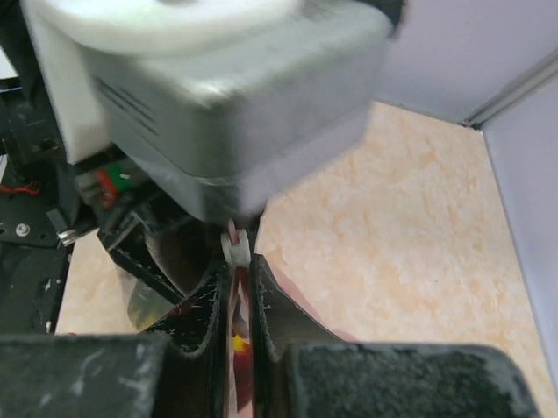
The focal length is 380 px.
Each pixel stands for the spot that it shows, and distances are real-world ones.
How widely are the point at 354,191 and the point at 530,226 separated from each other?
355 millimetres

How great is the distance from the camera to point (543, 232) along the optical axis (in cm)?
68.4

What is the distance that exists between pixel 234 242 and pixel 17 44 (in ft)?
0.333

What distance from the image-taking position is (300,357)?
34 millimetres

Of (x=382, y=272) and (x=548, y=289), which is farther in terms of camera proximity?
(x=548, y=289)

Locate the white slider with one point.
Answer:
(234, 251)

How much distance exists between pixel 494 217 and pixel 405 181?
19.5cm

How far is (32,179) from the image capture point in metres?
0.395

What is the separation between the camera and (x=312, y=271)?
51.3 centimetres

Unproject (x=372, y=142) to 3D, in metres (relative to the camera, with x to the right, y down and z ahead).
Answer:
(0.157, -0.113, 0.658)

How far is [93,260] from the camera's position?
16.04 inches

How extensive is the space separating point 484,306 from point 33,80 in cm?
66.5

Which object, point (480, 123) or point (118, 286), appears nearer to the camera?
point (118, 286)

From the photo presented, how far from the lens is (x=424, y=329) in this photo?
1.802ft

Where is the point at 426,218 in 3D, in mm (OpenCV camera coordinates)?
(241, 16, 638)

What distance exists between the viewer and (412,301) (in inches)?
22.06

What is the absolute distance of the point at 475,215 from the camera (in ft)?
2.267

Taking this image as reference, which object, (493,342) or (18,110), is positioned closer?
(18,110)
